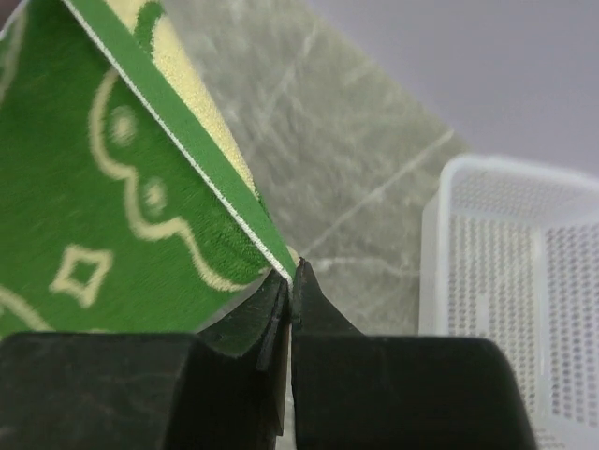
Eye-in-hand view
what is distance between pixel <205, 41> and pixel <260, 414>
Give it in centimetres. A rough figure will do. Don't use digits. forty-nine centimetres
Need to know the nearer one: pixel <302, 168> or pixel <260, 414>. pixel <260, 414>
Estimate how far from the lens pixel <347, 145> is. Give it in centimetres. A rough figure will do. Don't use digits. forty-nine centimetres
How far back from the lens is pixel <205, 41>? Give it in centimetres. A rough figure will do. Don't use digits. forty-six centimetres
In this picture, how far from the camera is pixel <332, 39>? Give it in centimetres. A rough figure will do. Don't use digits. fifty-one centimetres
